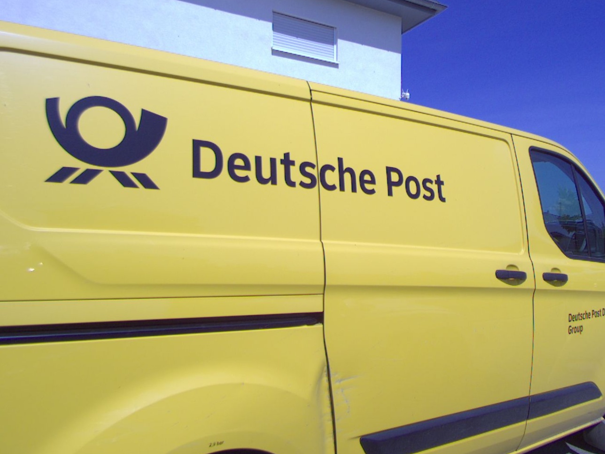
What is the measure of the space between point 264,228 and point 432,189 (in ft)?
2.83

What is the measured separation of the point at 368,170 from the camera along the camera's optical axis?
1.83 meters

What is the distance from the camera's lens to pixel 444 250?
1.97 metres

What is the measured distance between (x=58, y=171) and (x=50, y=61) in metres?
0.51

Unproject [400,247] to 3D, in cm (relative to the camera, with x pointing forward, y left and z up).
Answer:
(173, -38, -7)

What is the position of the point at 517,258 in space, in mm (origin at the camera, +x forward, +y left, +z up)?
(2243, -1078, -152)

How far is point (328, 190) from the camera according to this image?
1.56 meters

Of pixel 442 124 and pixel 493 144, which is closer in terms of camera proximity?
pixel 442 124

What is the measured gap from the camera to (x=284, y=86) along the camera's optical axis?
1508 millimetres

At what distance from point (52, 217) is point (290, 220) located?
69 centimetres

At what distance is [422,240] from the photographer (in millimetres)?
1921

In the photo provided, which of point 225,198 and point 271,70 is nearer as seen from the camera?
point 271,70

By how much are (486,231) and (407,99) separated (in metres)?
0.71

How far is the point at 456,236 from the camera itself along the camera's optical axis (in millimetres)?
2041

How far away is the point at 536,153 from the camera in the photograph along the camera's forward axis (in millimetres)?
2277

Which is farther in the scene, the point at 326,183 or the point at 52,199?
the point at 326,183

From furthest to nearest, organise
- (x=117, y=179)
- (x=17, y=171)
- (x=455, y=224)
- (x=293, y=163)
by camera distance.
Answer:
(x=455, y=224) → (x=293, y=163) → (x=117, y=179) → (x=17, y=171)

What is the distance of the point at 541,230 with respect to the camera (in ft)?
7.70

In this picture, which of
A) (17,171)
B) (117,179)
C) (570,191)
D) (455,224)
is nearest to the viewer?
(17,171)

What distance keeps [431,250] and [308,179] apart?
2.06 ft

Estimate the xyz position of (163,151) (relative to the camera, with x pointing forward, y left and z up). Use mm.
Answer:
(1637, 478, 252)

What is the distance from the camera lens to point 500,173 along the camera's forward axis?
7.45ft

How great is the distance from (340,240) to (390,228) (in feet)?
0.68
